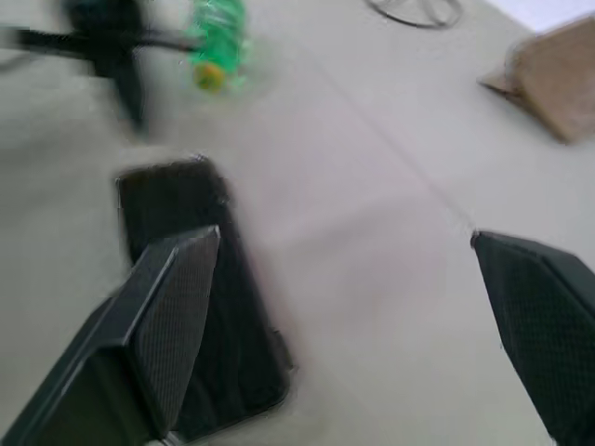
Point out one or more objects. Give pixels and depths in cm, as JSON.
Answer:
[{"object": "case", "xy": [201, 307], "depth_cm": 8.6}, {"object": "yellow cap", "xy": [208, 73], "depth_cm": 40.4}]

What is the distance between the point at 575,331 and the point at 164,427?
0.245 ft

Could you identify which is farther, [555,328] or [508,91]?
[508,91]

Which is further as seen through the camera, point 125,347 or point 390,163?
point 390,163

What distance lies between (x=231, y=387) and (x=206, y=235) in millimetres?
170

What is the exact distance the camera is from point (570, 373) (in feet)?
0.21

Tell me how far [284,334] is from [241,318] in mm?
34

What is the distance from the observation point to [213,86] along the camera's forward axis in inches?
16.60

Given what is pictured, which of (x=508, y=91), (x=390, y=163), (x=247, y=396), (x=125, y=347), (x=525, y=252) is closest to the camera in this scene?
(x=125, y=347)

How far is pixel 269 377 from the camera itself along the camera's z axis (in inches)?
9.27

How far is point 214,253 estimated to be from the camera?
0.10 m

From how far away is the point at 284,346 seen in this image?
259 millimetres

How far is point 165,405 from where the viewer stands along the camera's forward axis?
0.07 meters

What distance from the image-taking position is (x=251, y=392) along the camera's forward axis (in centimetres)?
23.0

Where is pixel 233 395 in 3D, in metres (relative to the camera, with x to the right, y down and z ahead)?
(-0.037, 0.108, 0.228)

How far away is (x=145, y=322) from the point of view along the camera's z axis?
60 millimetres

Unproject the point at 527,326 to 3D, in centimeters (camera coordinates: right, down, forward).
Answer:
(4.9, 2.2, 7.6)
